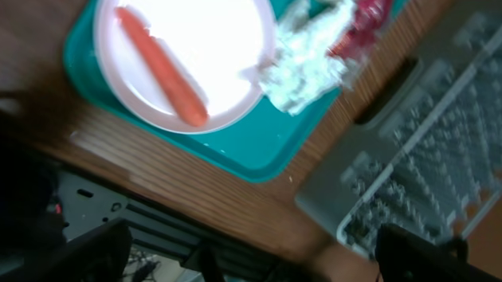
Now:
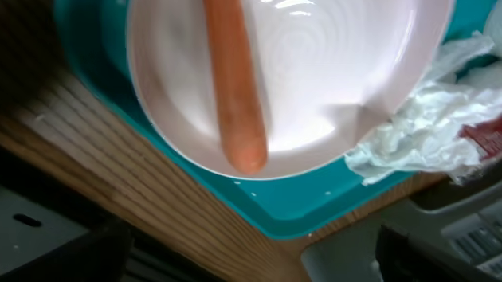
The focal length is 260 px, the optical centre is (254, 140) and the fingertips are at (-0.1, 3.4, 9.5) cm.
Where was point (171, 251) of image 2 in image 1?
[189, 217]
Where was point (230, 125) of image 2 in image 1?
[172, 96]
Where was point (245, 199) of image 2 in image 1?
[220, 156]
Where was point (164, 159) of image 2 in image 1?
[152, 141]
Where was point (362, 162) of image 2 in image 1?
[287, 103]
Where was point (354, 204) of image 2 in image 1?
[302, 135]
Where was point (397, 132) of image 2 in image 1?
[284, 70]
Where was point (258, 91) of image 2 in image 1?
[182, 74]
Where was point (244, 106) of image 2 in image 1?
[173, 81]
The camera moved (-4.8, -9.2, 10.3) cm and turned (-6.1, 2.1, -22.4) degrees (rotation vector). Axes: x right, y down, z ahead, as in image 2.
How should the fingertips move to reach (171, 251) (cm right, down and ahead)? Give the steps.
Same point in image 1: (189, 217)
Lens distortion: small
Without the rotation = (189, 217) rotated by (6.1, -2.1, 22.4) degrees = (161, 157)
Disparity in y = 157 − 251 = -94 px
Pixels from centre = 157 − 140 = 17 px
Depth = (focal length × move down − pixels from centre × move ahead) / disparity = (260 × (-9.2) − 17 × 10.3) / (-94) = (-2392 − 175.1) / (-94) = -2567.1 / (-94) = 27.3 cm
Right of the camera = (x − centre x) × depth / focal length = (171 − 254) × 27.3 / 260 = -8.7 cm
Down from the camera = (y − centre y) × depth / focal length = (251 − 140) × 27.3 / 260 = 11.7 cm
From the fingertips = (right, down, depth) − fingertips = (-8.7, 11.7, 27.3) − (-0.1, 3.4, 9.5) = (-8.6, 8.3, 17.8) cm
Between the fingers? no
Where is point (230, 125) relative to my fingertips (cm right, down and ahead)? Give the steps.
Same point in image 1: (172, 96)
Lens distortion: small
Without the rotation = (172, 96) rotated by (6.1, -2.1, 22.4) degrees = (188, 36)
Disparity in y = 36 − 125 = -89 px
Pixels from centre = 36 − 140 = -104 px
Depth = (focal length × move down − pixels from centre × move ahead) / disparity = (260 × (-9.2) − (-104) × 10.3) / (-89) = (-2392 − (-1071.2)) / (-89) = -1320.8 / (-89) = 14.8 cm
Right of the camera = (x − centre x) × depth / focal length = (230 − 254) × 14.8 / 260 = -1.4 cm
Down from the camera = (y − centre y) × depth / focal length = (125 − 140) × 14.8 / 260 = -0.9 cm
From the fingertips = (right, down, depth) − fingertips = (-1.4, -0.9, 14.8) − (-0.1, 3.4, 9.5) = (-1.3, -4.3, 5.3) cm
Between the fingers? no
